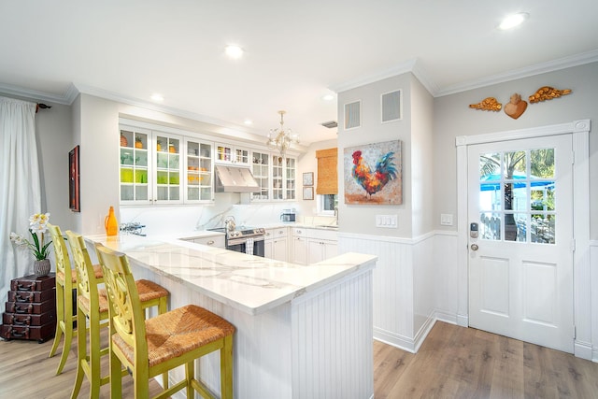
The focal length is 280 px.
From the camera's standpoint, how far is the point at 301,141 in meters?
5.48

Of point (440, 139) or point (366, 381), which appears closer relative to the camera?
point (366, 381)

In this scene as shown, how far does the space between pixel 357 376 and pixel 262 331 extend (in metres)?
0.80

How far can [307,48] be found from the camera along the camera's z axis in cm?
221

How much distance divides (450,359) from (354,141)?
2.16 meters

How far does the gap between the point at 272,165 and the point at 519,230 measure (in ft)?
13.1

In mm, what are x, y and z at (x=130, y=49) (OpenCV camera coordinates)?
(-1361, -1206, 2230)

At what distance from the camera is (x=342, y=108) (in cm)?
295

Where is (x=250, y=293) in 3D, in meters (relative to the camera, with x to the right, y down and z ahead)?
(-0.20, 0.39, 1.15)

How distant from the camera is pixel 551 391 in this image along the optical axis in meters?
1.99

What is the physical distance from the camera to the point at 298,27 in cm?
194

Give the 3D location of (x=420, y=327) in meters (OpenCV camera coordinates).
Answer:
(1.17, 1.24, 2.68)

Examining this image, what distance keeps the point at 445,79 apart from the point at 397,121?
0.79 m

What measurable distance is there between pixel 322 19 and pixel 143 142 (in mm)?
2931

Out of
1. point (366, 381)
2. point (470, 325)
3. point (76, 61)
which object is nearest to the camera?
point (366, 381)

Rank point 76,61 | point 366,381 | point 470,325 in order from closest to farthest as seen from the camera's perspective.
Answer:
point 366,381 → point 76,61 → point 470,325

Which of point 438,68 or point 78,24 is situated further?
point 438,68

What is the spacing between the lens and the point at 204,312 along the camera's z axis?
4.99 feet

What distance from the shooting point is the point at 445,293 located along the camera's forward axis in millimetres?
3102

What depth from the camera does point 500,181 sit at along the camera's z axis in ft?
9.25

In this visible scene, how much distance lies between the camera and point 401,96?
254cm

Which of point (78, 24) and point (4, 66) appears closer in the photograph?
point (78, 24)

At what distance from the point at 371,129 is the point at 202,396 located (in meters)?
2.50
